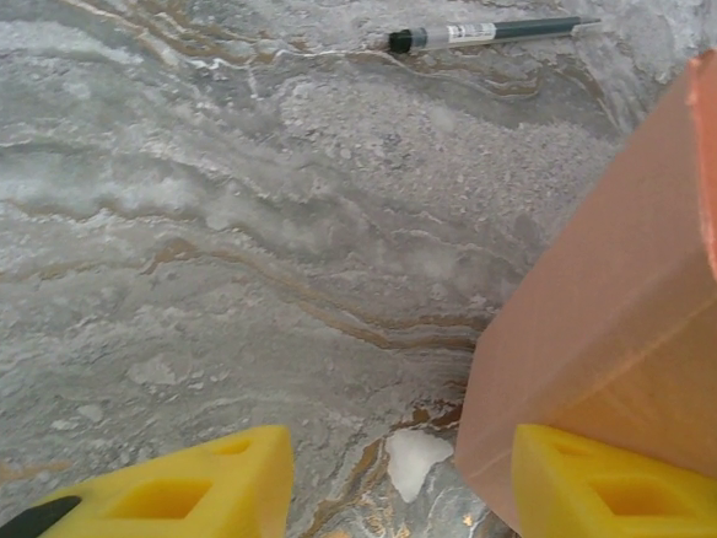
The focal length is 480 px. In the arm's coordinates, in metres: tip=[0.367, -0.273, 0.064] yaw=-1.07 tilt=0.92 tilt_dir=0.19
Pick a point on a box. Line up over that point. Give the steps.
Box: at (634, 296)
Where the gripper would land: (338, 461)
Offset right in the picture ≈ 0.018 m
Offset up in the picture ≈ 0.019 m
Picture right, in the arm's axes = (cos(yaw), sin(yaw)) = (cos(-1.07), sin(-1.07)) = (0.480, -0.877)
Picture up, in the arm's axes = (-sin(yaw), cos(yaw)) = (0.877, 0.480)
Move = offset right · picture right + offset up · picture up = 0.018 · (0.480, -0.877) + 0.019 · (0.877, 0.480) = (0.025, -0.007) m
Goal = tip + move = (0.367, -0.273) + (0.025, -0.007) = (0.392, -0.280) m
Length of the move = √(0.025² + (-0.007)²) = 0.026 m
Lined up already (within 0.02 m)? 0.026 ≥ 0.02, so no
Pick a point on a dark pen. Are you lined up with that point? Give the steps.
Dark pen: at (488, 35)
Where the gripper would land: (338, 461)
Offset right in the picture ≈ 0.056 m
Offset up in the picture ≈ 0.177 m
Picture right, in the arm's axes = (cos(yaw), sin(yaw)) = (cos(-1.07), sin(-1.07)) = (0.480, -0.877)
Picture up, in the arm's axes = (-sin(yaw), cos(yaw)) = (0.877, 0.480)
Move = offset right · picture right + offset up · picture up = 0.056 · (0.480, -0.877) + 0.177 · (0.877, 0.480) = (0.182, 0.036) m
Goal = tip + move = (0.367, -0.273) + (0.182, 0.036) = (0.549, -0.237) m
Length of the move = √(0.182² + 0.036²) = 0.186 m
Lined up (within 0.02 m)? 0.186 ≥ 0.02, so no
